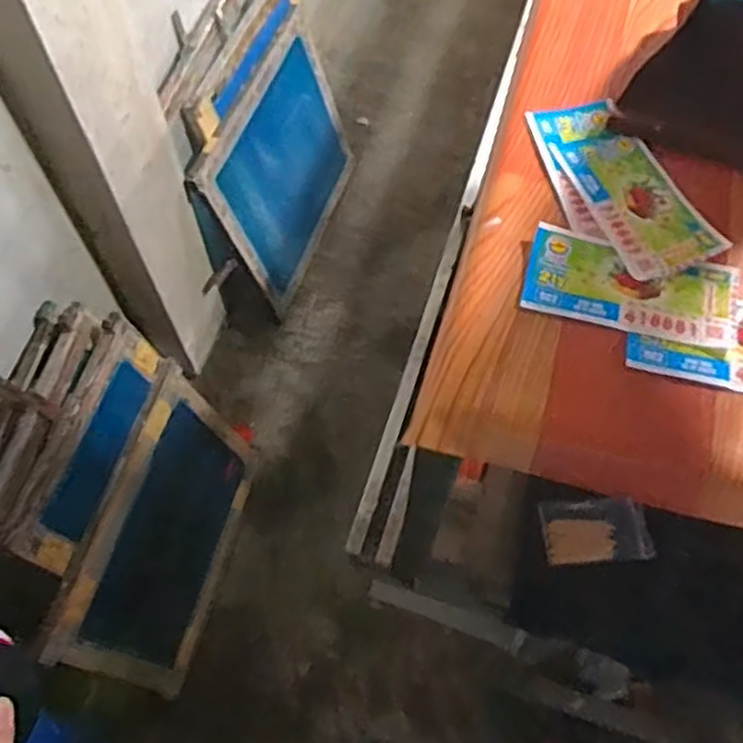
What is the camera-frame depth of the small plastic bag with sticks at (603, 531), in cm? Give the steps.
Edges: (541, 534), (647, 528)
Physical size parallel to the image plane ~ 11.5 cm
Size in pixels = sqrt((647 - 541)**2 + (534 - 528)**2) = 106 px
Focal length ~ 720 px
Depth = focal length * physical size / size in pixels = 720 * 11.5 / 106 = 78.1 cm
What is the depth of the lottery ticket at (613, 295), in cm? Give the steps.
Edges: (526, 263), (732, 310)
Physical size parallel to the image plane ~ 12.8 cm
Size in pixels = sqrt((732 - 526)**2 + (310 - 263)**2) = 211 px
Depth = focal length * physical size / size in pixels = 720 * 12.8 / 211 = 43.7 cm
